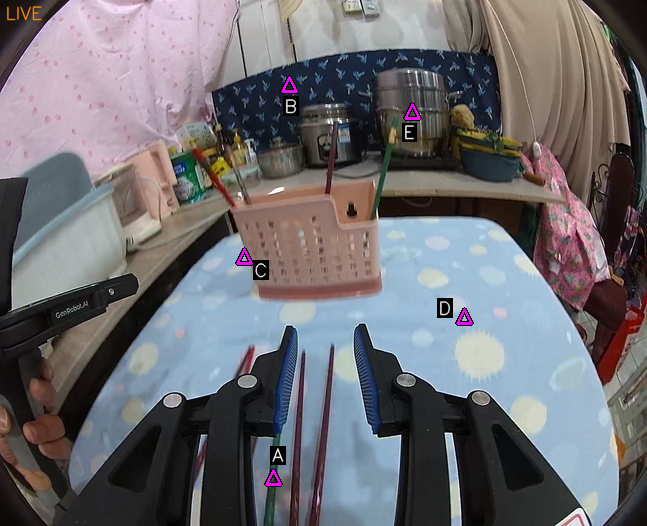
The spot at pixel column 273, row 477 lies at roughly 0.162 metres from the camera.
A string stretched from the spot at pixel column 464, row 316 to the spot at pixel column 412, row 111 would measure 0.700 metres.
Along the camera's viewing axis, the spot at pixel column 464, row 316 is 0.281 metres out.
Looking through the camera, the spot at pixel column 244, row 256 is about 0.506 metres away.
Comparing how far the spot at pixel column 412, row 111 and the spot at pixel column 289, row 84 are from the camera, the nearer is the spot at pixel column 412, row 111.
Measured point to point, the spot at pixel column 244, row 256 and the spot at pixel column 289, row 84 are 0.981 metres apart.
